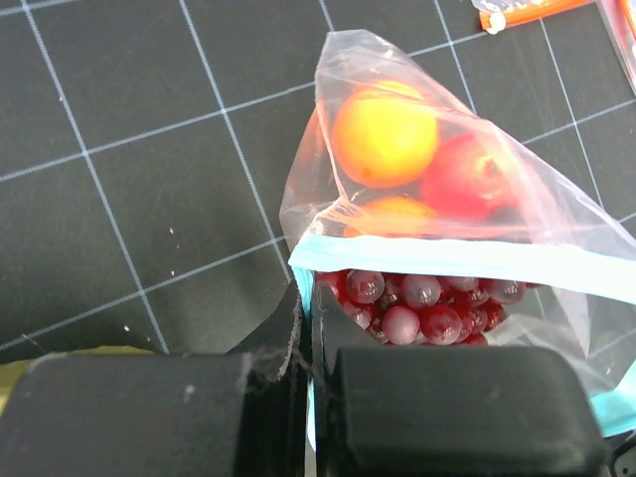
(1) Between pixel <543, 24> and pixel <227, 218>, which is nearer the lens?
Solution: Pixel <227, 218>
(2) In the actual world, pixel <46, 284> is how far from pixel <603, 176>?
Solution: About 50 cm
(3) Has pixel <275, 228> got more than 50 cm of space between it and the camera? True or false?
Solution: False
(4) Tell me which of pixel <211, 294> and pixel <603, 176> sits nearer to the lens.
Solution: Pixel <211, 294>
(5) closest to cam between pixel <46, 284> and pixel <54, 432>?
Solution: Pixel <54, 432>
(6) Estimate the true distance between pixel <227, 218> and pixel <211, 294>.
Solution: About 6 cm
